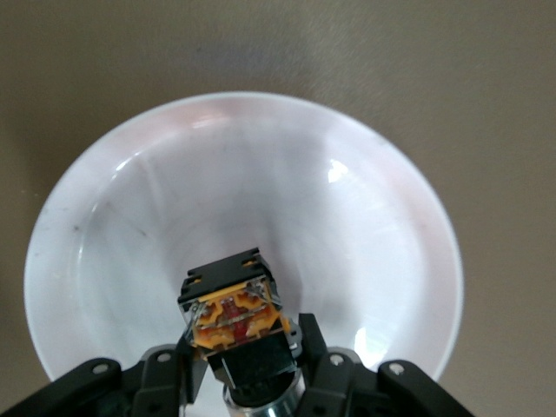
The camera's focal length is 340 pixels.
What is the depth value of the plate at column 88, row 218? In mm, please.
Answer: It's roughly 141 mm from the lens.
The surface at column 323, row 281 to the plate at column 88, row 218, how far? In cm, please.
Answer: Roughly 10.6 cm in a straight line.
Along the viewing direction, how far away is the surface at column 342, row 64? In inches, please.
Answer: Approximately 5.4 in.
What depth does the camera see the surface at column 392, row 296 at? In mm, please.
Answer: Estimated at 157 mm.
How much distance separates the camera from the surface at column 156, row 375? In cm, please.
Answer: Estimated at 10.7 cm.
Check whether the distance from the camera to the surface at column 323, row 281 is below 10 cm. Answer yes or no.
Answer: No
